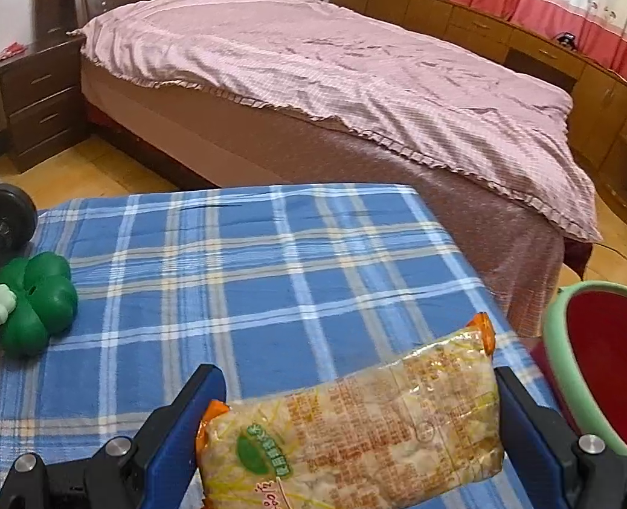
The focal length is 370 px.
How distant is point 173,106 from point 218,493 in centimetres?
117.0

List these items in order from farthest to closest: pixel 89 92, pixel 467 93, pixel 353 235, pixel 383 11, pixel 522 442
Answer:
pixel 383 11, pixel 89 92, pixel 467 93, pixel 353 235, pixel 522 442

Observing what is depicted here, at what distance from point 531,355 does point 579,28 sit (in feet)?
10.595

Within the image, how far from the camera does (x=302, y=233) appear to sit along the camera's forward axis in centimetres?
34.5

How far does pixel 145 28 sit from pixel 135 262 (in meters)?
1.444

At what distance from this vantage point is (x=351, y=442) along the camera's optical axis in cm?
8.7

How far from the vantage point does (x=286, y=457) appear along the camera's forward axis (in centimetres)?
8.6

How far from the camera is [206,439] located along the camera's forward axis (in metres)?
0.090

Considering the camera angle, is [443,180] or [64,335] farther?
[443,180]

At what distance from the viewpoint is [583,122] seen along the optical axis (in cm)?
210.9

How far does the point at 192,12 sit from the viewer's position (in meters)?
1.437

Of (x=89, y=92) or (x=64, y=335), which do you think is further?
(x=89, y=92)

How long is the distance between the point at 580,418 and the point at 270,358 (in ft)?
0.787

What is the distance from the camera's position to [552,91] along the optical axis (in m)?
1.493

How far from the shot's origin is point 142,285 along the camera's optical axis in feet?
0.917

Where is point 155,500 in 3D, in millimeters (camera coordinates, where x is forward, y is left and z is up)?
(63, 37, -52)

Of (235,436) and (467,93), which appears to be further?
(467,93)

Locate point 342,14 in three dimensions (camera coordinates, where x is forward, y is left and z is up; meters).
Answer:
(1.989, -0.138, 1.520)

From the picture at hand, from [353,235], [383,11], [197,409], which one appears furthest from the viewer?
[383,11]

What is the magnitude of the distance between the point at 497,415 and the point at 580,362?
0.445 m

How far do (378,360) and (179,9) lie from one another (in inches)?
73.13

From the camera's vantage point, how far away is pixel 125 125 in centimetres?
125.4

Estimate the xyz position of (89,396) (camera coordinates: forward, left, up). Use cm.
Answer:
(20.4, 15.4, -9.2)
